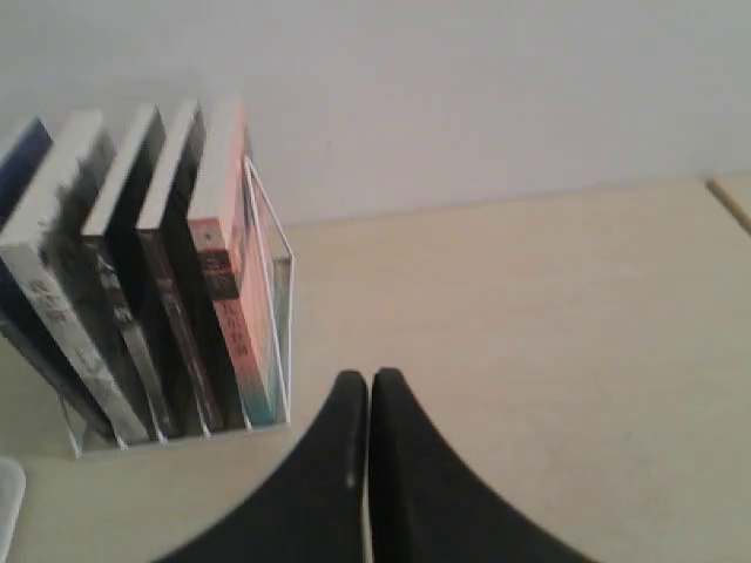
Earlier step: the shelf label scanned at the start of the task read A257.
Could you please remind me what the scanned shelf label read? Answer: It read A257.
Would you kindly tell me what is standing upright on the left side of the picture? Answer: It is a row of books held in a wire rack.
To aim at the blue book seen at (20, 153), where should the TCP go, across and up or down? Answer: 9.1 in to the left and 0.1 in up.
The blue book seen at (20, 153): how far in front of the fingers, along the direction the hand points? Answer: 11.3 in.
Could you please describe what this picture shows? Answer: A dark gripper reaches over a light-coloured tabletop, with a row of books standing in a wire rack on the left against a pale wall.
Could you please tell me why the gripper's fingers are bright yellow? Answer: The gripper's fingers are actually black, not bright yellow.
